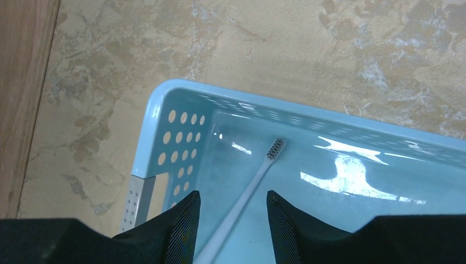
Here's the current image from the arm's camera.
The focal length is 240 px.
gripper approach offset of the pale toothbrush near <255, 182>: 46 mm
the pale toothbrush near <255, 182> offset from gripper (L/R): Right: 20 mm
